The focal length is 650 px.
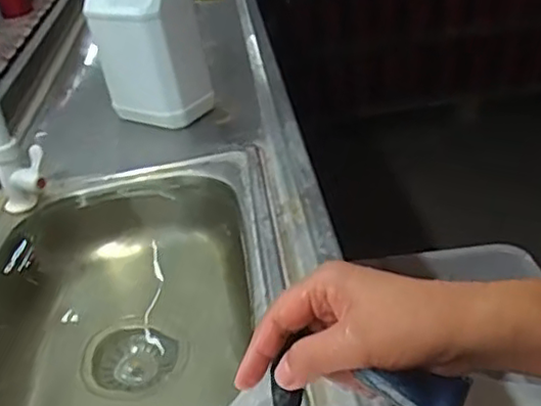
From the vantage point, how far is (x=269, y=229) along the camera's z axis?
679 mm

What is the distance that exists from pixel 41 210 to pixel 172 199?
0.16 metres

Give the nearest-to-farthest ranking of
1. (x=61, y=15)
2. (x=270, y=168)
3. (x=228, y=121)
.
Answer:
(x=270, y=168), (x=228, y=121), (x=61, y=15)

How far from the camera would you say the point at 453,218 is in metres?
1.96

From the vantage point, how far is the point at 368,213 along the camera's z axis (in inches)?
80.10

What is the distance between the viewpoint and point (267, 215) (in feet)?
2.30

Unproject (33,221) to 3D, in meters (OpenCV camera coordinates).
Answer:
(-0.291, 0.023, 0.782)

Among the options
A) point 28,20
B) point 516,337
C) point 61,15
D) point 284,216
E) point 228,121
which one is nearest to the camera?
point 516,337

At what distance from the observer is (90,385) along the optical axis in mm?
645

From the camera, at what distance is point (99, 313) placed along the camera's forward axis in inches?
28.44

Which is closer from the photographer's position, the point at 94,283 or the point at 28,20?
the point at 94,283

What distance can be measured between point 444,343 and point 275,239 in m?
0.34

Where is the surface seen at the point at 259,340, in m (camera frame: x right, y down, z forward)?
(-0.007, 0.079, 0.377)

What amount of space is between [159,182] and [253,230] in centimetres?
18.6

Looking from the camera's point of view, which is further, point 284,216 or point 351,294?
point 284,216

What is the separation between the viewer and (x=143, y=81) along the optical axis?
91.4 cm

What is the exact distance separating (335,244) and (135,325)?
242 millimetres

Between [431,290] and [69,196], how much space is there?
22.59 inches

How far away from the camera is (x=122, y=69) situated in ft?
3.05

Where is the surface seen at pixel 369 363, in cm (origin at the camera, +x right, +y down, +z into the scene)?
(5.1, 8.3, 34.2)

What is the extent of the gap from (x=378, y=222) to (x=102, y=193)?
53.26 inches

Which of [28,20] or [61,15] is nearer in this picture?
[61,15]

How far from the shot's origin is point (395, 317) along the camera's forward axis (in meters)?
0.34
